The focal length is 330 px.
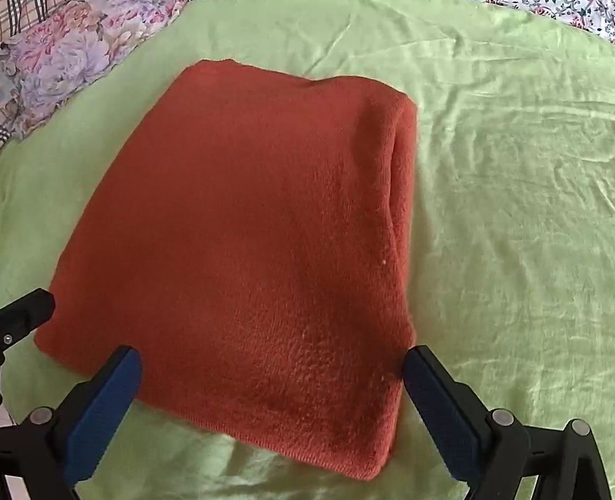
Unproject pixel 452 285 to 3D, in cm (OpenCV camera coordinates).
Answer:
(8.1, 1.9, 16.6)

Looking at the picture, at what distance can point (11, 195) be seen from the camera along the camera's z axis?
302mm

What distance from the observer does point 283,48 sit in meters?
0.353

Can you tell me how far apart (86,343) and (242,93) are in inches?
9.06

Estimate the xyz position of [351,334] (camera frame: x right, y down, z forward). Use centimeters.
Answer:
(1.9, 3.5, 13.3)

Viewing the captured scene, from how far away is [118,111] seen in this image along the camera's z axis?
1.194ft

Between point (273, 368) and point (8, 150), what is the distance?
63.7 centimetres

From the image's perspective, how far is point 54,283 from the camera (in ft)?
0.580

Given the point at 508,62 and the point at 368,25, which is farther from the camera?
the point at 368,25

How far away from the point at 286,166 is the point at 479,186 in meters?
0.137

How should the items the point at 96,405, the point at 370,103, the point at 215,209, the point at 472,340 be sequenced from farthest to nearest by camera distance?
the point at 370,103 > the point at 215,209 > the point at 472,340 > the point at 96,405

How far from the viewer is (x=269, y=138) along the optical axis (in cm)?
20.8

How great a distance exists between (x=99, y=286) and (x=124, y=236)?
36 mm

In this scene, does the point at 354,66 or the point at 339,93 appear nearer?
the point at 339,93

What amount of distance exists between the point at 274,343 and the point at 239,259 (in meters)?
0.048

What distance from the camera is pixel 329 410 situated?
0.399ft

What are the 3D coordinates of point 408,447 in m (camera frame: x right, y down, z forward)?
(0.048, 0.087, 0.121)

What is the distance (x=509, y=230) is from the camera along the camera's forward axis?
0.575ft

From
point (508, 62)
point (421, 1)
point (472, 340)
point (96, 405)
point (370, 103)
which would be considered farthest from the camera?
point (421, 1)

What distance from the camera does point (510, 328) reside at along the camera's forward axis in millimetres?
138

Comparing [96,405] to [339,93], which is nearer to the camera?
[96,405]

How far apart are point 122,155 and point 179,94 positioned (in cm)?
8.5

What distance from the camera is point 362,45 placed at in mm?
326
